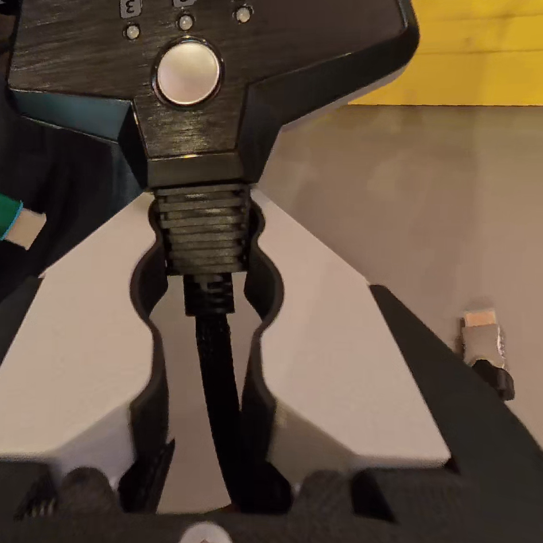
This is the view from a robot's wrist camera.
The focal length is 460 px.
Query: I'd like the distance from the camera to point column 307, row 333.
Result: ~8.5 cm
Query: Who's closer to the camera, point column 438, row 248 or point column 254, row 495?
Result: Point column 254, row 495
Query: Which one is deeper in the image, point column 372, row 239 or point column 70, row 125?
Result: Point column 372, row 239
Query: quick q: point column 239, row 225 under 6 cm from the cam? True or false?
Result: False
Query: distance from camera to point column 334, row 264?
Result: ~10.3 cm
